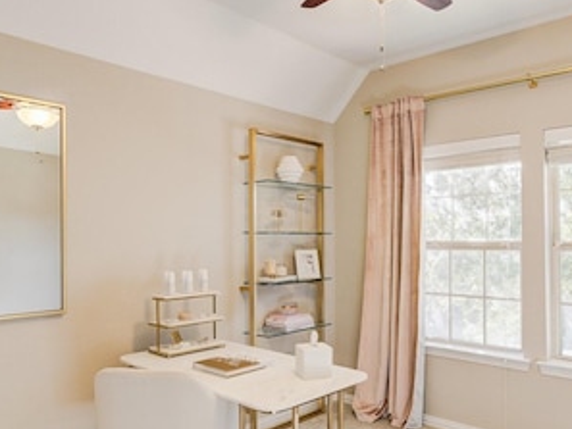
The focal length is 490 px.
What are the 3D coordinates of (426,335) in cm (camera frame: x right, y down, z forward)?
(106, 92, 352)

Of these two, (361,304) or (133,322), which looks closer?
(133,322)

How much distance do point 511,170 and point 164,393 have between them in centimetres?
258

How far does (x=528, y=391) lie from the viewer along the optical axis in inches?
116

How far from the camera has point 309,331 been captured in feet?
12.3

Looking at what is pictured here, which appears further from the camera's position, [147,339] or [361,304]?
[361,304]

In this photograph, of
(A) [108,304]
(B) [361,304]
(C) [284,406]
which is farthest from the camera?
(B) [361,304]

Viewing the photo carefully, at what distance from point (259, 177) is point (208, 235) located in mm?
610

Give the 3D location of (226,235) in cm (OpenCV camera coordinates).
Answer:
(-39, 16, 338)

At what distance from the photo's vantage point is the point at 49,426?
2.51m

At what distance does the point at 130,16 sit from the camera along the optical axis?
275 cm

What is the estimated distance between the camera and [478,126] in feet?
10.8

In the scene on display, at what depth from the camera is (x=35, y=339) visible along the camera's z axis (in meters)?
2.51

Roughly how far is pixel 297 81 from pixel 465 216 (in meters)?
1.57

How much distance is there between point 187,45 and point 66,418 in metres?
2.20

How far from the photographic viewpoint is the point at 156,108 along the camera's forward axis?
305 centimetres

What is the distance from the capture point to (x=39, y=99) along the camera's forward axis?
259 centimetres

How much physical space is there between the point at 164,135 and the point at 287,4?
106 cm

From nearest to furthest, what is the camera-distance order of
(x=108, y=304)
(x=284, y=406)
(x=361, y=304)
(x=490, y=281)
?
(x=284, y=406), (x=108, y=304), (x=490, y=281), (x=361, y=304)

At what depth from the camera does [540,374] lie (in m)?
2.90

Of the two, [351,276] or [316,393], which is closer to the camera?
[316,393]

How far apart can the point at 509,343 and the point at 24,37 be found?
3.32m

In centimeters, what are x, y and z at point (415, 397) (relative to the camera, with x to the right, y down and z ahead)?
(93, 132, 334)
